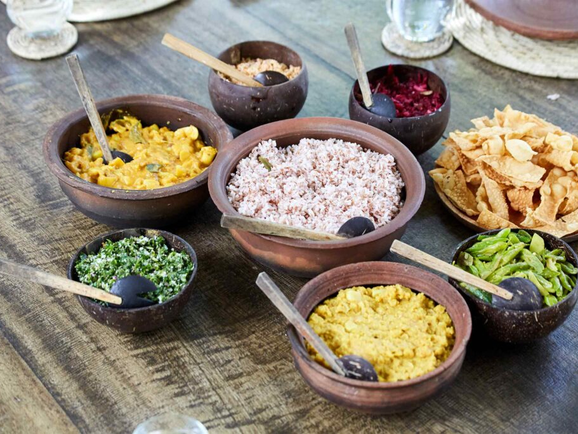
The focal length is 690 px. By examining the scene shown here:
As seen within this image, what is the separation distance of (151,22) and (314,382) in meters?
2.81

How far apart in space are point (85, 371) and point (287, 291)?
28.1 inches

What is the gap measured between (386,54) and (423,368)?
224 cm

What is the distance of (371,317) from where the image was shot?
2021 mm

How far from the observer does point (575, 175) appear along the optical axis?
2546 mm

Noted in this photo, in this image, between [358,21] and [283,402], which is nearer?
[283,402]

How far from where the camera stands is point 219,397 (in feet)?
6.72

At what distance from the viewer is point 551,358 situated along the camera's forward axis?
215cm

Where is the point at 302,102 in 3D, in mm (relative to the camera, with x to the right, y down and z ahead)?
(61, -500, 3010)

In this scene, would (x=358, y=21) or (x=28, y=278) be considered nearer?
(x=28, y=278)

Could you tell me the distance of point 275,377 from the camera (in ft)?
6.89

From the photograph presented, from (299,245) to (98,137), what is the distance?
0.99 meters

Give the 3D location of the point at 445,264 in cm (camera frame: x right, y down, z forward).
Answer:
(47, 14, 205)

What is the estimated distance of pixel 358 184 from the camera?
2.42 m

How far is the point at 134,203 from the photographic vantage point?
7.99 ft

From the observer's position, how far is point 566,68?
3.49 metres

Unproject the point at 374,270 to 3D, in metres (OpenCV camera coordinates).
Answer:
(0.26, 0.16, 2.13)

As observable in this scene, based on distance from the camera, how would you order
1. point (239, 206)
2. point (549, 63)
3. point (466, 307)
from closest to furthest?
1. point (466, 307)
2. point (239, 206)
3. point (549, 63)

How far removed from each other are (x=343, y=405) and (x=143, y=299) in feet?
2.27

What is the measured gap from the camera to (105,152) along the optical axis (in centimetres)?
264

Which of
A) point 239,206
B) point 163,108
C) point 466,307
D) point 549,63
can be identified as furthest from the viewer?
point 549,63

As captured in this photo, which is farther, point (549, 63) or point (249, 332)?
point (549, 63)

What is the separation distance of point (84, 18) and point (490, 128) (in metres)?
2.54
